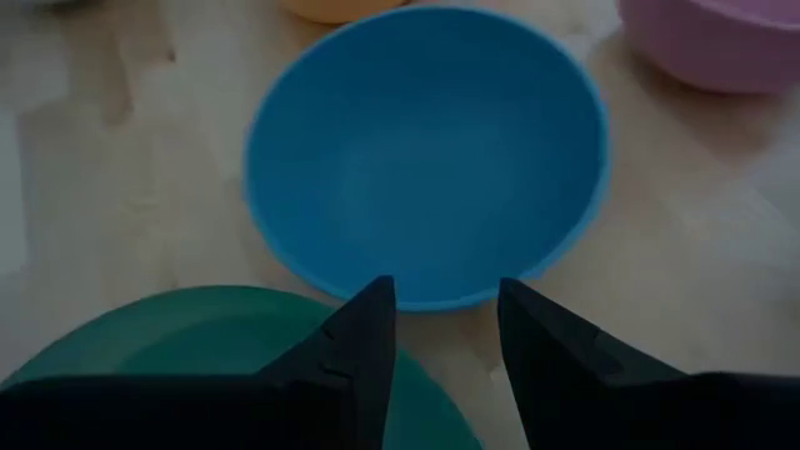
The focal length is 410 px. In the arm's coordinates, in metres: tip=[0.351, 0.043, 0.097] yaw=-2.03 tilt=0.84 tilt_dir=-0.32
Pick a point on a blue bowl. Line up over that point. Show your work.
Blue bowl: at (426, 170)
Spot straight below the gripper: (456, 355)
Error right in the picture ~ -0.010 m
Error up in the picture ~ 0.095 m
Picture right, in the arm's axes = (cos(yaw), sin(yaw)) = (cos(-2.03), sin(-2.03)) = (-0.443, -0.896)
Picture up, in the arm's axes = (-sin(yaw), cos(yaw)) = (0.896, -0.443)
Move = error right * picture right + error up * picture up = -0.010 * (-0.443, -0.896) + 0.095 * (0.896, -0.443) = (0.090, -0.033) m
Target = tip + move = (0.351, 0.043) + (0.090, -0.033) = (0.441, 0.010) m
Distance to move = sqrt(0.090**2 + (-0.033)**2) = 0.096 m
Lined up before the move (within 0.02 m)? 0.096 >= 0.02, so no
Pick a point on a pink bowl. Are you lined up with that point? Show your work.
Pink bowl: at (723, 43)
Spot straight below the gripper: (456, 355)
Error right in the picture ~ 0.131 m
Error up in the picture ~ 0.127 m
Picture right, in the arm's axes = (cos(yaw), sin(yaw)) = (cos(-2.03), sin(-2.03)) = (-0.443, -0.896)
Picture up, in the arm's axes = (-sin(yaw), cos(yaw)) = (0.896, -0.443)
Move = error right * picture right + error up * picture up = 0.131 * (-0.443, -0.896) + 0.127 * (0.896, -0.443) = (0.056, -0.174) m
Target = tip + move = (0.351, 0.043) + (0.056, -0.174) = (0.407, -0.131) m
Distance to move = sqrt(0.056**2 + (-0.174)**2) = 0.183 m
Lined up (within 0.02 m)? 0.183 >= 0.02, so no
